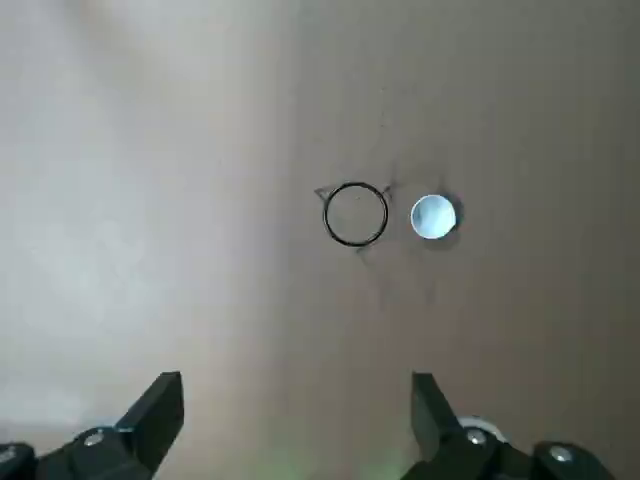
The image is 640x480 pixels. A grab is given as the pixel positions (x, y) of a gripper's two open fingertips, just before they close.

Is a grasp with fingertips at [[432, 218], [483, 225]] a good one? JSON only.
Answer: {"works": false, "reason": "finger_hits_object"}

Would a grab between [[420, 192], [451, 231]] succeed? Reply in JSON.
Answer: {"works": true}

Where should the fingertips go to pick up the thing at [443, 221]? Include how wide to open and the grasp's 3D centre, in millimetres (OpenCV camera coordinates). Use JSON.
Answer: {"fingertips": [[424, 243], [437, 189]], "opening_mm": 86, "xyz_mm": [170, -39, 601]}

